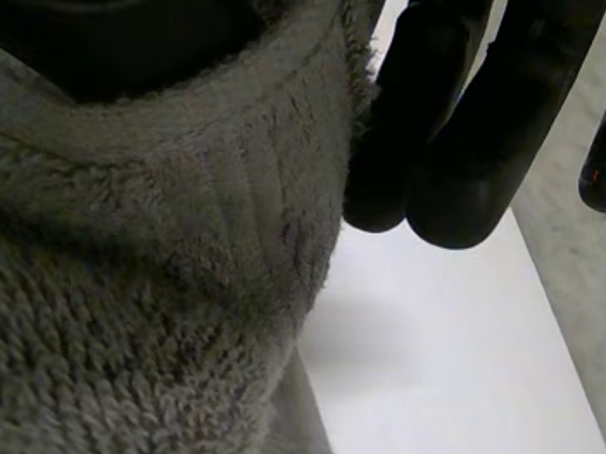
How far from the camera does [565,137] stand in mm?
526

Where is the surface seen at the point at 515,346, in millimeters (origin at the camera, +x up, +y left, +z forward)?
(-71, -126, 392)

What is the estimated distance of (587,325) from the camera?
19.51 inches

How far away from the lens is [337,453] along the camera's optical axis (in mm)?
196

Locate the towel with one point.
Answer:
(45, 396)

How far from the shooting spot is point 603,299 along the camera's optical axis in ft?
1.613

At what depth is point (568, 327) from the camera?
503 millimetres

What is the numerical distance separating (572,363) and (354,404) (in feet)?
1.121

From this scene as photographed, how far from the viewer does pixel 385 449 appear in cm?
21.8

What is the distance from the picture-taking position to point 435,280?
33.1cm

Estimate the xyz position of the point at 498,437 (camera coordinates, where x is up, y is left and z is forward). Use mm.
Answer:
(-99, -91, 306)

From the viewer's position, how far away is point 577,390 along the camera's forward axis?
47.0 cm
